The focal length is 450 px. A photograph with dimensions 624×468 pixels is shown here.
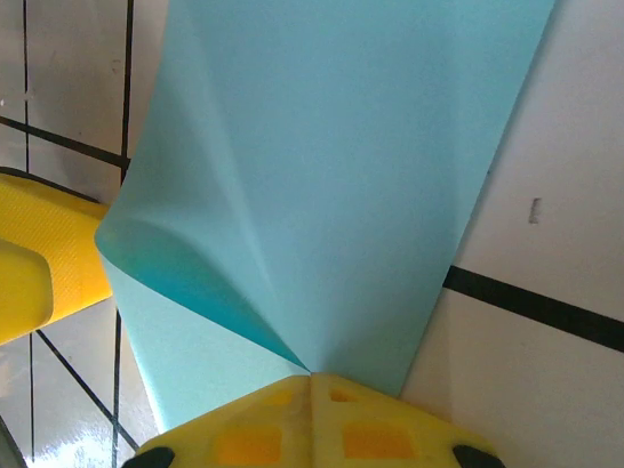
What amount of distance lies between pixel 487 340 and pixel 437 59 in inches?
1.78

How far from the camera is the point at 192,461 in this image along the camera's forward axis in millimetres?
60

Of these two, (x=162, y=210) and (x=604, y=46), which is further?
(x=162, y=210)

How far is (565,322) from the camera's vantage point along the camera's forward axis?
0.208 ft

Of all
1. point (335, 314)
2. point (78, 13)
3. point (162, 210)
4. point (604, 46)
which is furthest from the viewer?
point (78, 13)

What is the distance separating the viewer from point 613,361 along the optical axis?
0.198 ft

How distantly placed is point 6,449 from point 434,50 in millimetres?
373

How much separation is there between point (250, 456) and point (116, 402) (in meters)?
0.119

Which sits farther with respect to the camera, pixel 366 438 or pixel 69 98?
pixel 69 98

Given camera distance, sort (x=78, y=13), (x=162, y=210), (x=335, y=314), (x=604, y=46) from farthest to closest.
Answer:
(x=78, y=13) > (x=162, y=210) > (x=335, y=314) > (x=604, y=46)

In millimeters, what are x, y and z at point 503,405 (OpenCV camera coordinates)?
(30, 27, 71)

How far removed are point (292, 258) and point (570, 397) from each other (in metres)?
0.055

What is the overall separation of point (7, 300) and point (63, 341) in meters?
0.132

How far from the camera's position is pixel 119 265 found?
13.1 centimetres

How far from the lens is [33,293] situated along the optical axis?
8.9 cm

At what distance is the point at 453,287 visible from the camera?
0.074 meters

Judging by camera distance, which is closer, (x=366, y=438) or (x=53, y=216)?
(x=366, y=438)

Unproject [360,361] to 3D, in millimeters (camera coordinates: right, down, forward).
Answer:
(9, 25, 88)

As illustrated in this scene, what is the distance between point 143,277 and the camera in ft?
0.423

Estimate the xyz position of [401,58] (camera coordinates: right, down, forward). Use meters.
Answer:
(0.015, -0.030, 0.076)

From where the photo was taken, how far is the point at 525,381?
0.068 meters

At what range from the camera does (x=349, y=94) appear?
0.084 meters

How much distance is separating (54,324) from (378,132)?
193 millimetres
